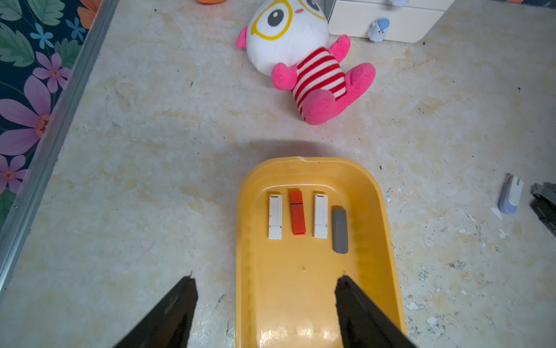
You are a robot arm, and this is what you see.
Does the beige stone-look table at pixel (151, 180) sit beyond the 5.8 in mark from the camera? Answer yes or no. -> Yes
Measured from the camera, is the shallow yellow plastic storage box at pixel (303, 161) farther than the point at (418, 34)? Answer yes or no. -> No
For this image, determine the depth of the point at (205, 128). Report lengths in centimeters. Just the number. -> 29.8
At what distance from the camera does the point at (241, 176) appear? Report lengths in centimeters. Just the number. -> 28.3
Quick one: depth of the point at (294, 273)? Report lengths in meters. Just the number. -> 0.251
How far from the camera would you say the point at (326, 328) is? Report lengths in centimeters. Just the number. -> 23.8
